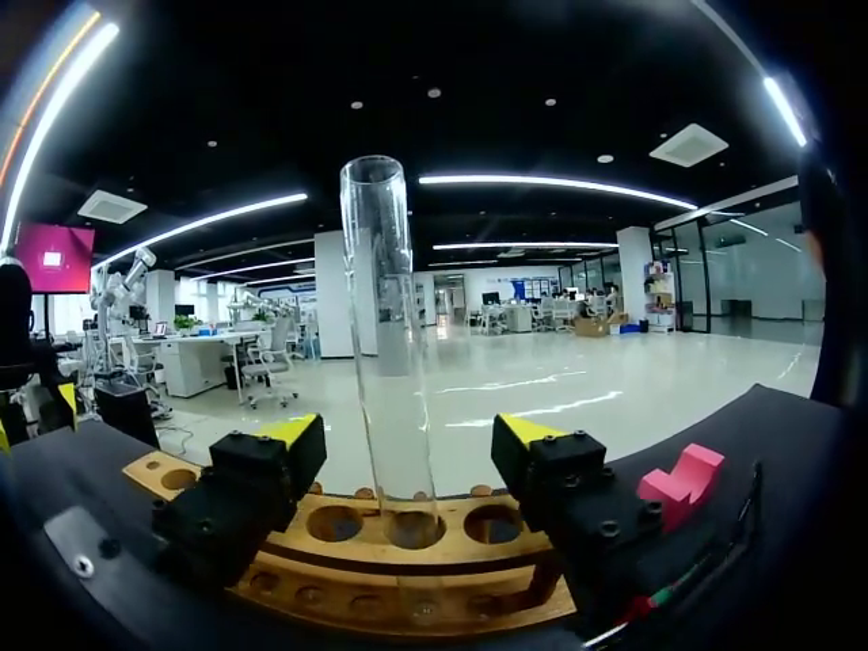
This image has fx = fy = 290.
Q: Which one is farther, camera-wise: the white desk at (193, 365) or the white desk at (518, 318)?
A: It's the white desk at (518, 318).
